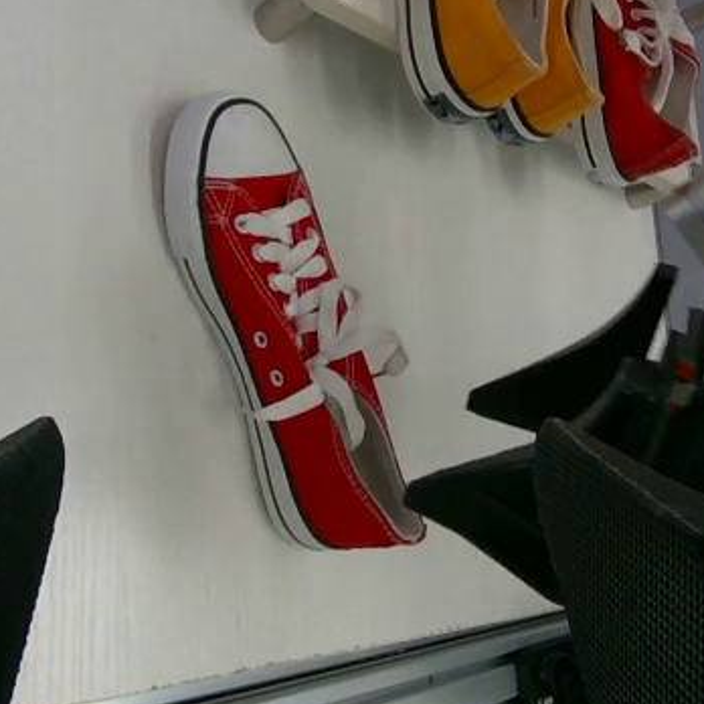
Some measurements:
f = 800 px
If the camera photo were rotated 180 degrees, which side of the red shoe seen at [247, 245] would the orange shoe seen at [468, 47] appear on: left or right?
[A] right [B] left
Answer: [B] left
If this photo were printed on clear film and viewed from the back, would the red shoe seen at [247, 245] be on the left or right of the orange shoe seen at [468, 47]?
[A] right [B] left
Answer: [A] right
